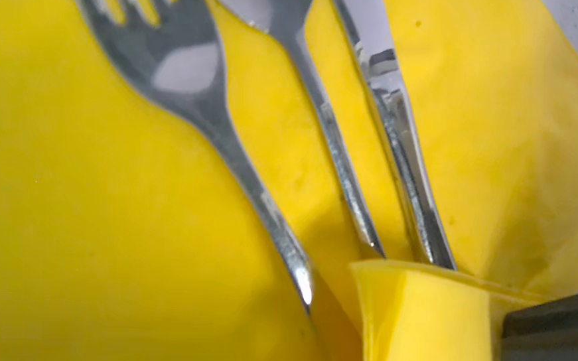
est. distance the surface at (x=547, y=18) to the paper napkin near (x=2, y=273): 165 mm
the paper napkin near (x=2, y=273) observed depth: 88 mm
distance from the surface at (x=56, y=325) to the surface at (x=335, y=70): 78 mm
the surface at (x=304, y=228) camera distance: 111 mm
